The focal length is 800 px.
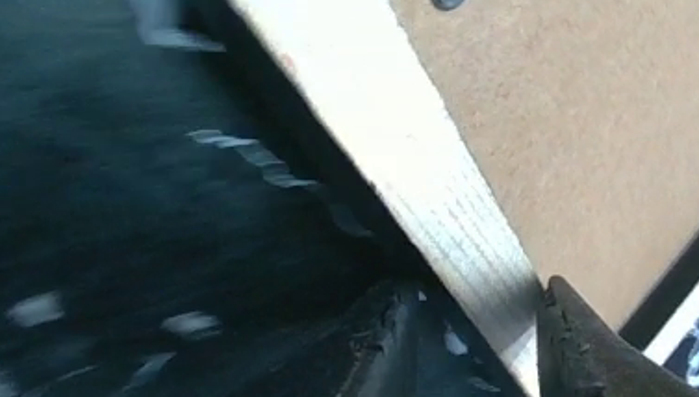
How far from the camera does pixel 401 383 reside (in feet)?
0.401

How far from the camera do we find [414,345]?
0.476 feet

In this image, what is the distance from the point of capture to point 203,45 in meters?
0.107

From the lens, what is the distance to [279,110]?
0.118 m

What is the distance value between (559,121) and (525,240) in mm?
27

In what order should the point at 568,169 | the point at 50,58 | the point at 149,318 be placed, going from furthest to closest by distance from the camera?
the point at 568,169 > the point at 149,318 > the point at 50,58

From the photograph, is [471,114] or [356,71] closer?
[356,71]

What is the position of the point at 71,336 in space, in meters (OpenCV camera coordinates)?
(-0.037, 0.019, 0.115)

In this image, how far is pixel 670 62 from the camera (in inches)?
7.00

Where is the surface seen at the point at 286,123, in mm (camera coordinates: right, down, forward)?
(-9, -11, 120)

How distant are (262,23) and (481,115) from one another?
0.055m

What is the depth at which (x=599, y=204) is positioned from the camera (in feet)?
0.610

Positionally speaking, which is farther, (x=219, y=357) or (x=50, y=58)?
(x=219, y=357)

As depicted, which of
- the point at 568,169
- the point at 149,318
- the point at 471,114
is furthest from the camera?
the point at 568,169

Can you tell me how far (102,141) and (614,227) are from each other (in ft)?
0.437

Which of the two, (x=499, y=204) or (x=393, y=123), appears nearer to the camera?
(x=393, y=123)

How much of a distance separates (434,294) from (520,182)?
29 mm

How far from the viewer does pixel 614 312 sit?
0.704ft

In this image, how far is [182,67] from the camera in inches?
4.20

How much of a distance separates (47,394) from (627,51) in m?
0.125

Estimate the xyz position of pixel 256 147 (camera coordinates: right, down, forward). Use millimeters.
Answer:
(-13, -7, 119)

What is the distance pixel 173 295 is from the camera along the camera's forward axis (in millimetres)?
122
